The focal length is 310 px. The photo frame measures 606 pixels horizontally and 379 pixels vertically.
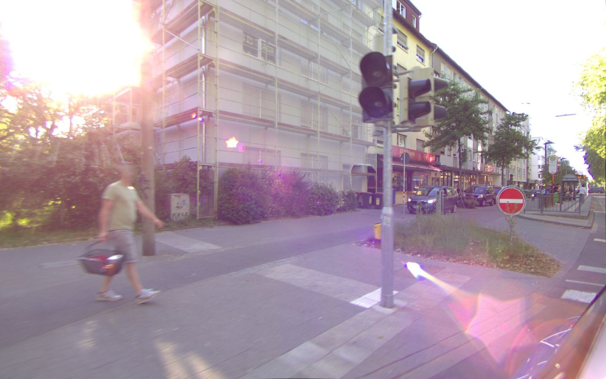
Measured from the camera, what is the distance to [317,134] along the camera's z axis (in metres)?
16.8

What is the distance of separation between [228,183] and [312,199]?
4937mm

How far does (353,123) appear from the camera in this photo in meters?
19.1

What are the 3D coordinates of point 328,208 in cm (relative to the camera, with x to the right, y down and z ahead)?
(152, 112, 1614)

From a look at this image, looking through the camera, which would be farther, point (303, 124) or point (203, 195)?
point (303, 124)

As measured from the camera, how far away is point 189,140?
14097 millimetres

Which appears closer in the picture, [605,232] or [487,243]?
[487,243]

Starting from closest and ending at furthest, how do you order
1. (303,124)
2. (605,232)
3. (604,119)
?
(605,232), (303,124), (604,119)

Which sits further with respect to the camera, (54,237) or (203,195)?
(203,195)

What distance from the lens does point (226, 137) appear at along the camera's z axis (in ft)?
44.2

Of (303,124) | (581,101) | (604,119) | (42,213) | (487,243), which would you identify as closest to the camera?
(487,243)

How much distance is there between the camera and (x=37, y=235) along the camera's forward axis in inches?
322

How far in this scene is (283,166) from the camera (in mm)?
14956

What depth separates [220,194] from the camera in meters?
12.0

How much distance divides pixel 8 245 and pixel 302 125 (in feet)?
43.1

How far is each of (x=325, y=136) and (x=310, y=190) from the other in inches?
156

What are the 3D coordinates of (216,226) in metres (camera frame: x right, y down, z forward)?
(-2.92, 1.39, 11.07)

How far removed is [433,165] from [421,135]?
293 centimetres

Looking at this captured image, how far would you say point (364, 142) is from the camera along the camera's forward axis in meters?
20.1

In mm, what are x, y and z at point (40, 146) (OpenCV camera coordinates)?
(-8041, -1173, 9740)

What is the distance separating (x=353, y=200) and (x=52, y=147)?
1400 centimetres

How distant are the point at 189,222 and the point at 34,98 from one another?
29.6 meters

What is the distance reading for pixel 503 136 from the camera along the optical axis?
1419 inches
